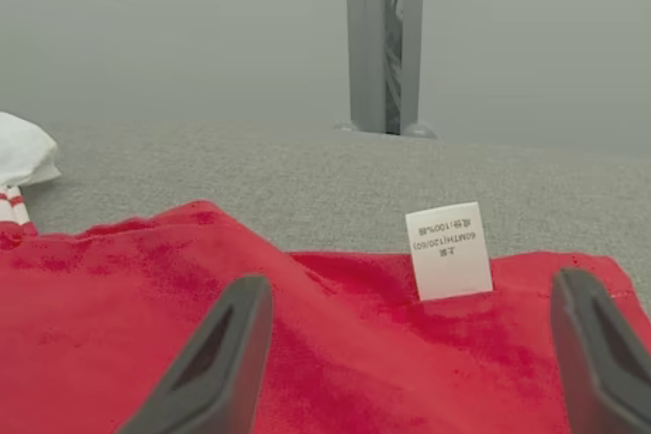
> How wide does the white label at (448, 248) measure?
about 2.5 centimetres
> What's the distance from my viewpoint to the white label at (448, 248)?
about 22.9 centimetres
